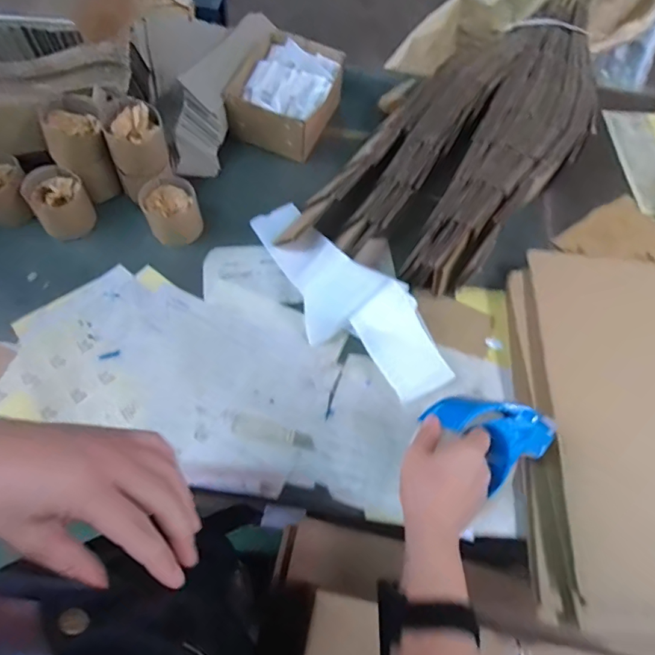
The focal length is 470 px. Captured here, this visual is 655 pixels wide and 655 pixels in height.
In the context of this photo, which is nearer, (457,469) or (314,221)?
(457,469)

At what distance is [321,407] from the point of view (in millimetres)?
629

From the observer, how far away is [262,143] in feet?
2.64

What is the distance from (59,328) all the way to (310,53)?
0.62 meters

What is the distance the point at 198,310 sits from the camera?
0.68 meters

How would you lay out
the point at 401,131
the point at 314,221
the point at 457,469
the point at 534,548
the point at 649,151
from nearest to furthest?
the point at 457,469 → the point at 534,548 → the point at 314,221 → the point at 401,131 → the point at 649,151

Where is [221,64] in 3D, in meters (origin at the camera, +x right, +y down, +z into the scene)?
(-0.171, -0.424, 0.757)

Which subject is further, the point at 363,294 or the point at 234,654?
the point at 363,294

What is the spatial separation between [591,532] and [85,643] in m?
0.60

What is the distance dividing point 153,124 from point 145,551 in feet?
1.97

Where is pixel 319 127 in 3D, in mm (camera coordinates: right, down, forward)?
(-15, -350, 826)

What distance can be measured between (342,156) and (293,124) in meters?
0.12

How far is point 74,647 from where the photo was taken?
9.13 inches

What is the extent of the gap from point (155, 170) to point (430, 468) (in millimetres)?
580

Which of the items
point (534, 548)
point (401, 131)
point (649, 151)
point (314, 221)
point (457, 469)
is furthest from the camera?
point (649, 151)

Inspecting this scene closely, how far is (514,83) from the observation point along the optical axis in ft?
2.72

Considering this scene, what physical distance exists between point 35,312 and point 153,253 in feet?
0.61

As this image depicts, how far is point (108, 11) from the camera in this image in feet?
2.91

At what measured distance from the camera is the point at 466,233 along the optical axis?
2.279 ft

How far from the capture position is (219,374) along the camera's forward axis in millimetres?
641

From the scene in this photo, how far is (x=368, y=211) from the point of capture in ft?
2.30

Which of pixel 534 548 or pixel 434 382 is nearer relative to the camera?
pixel 534 548

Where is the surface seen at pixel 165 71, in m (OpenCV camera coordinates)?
(-0.287, -0.452, 0.825)
